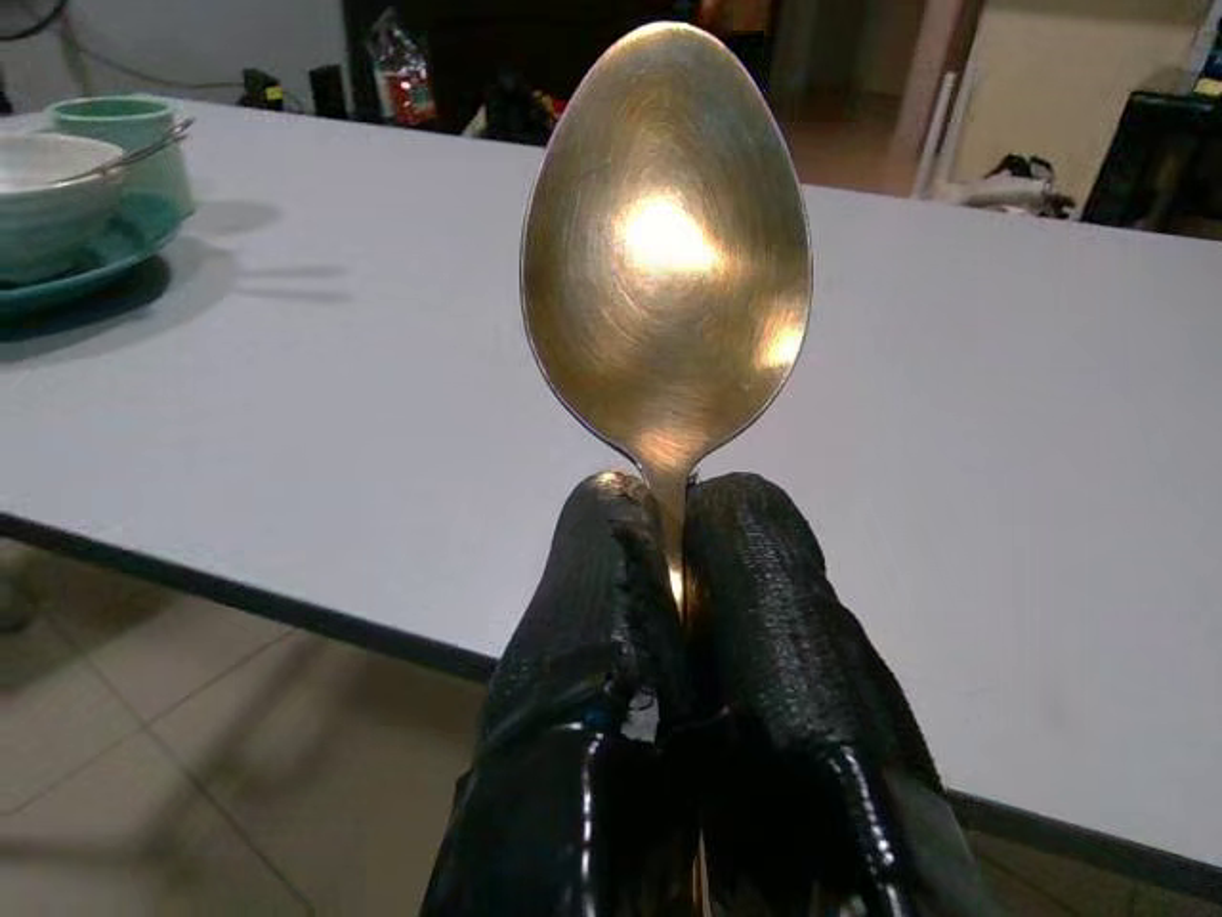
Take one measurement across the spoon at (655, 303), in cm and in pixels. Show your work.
True span ≈ 4.3 cm
Edges: (524, 244), (790, 364)
Span in pixels = √((790 − 524)² + (364 − 244)²) = 292 px
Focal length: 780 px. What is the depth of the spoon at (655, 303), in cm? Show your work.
Distance from the camera = focal length × true span / span in pixels = 780 × 4.3 / 292 = 11.5 cm
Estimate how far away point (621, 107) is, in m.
0.114
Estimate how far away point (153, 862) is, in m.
0.831
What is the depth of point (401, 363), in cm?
41.7
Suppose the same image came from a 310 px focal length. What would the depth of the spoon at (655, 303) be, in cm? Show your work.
Distance from the camera = focal length × true span / span in pixels = 310 × 4.3 / 292 = 4.6 cm
